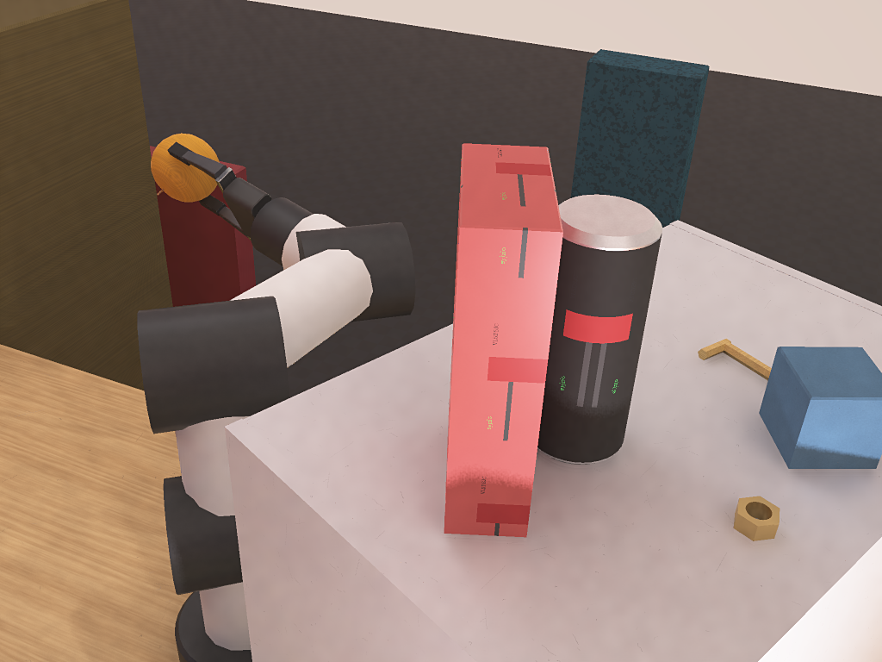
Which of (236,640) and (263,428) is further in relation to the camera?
(236,640)

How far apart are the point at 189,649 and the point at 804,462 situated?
608 millimetres

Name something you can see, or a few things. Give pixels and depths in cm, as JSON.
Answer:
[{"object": "can", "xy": [597, 326], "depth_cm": 43.0}, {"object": "nut", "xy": [760, 512], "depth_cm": 45.0}]

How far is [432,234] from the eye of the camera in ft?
10.058

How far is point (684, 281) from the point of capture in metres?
0.651

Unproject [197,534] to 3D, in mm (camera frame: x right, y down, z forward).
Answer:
(-203, 170, 763)

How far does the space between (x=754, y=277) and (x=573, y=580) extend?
0.332m

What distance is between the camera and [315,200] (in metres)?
3.255

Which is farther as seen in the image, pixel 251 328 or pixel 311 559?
pixel 251 328

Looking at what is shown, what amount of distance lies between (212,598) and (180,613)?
3.47 inches

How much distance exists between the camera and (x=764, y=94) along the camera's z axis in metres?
4.448

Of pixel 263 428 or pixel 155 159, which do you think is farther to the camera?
pixel 155 159

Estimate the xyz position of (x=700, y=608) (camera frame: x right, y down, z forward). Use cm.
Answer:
(11.5, 12.3, 40.3)

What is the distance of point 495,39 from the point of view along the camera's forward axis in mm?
5106

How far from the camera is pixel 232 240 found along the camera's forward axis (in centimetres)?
189.4

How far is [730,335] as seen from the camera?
593mm

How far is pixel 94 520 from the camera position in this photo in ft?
3.392

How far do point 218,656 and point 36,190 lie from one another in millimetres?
874
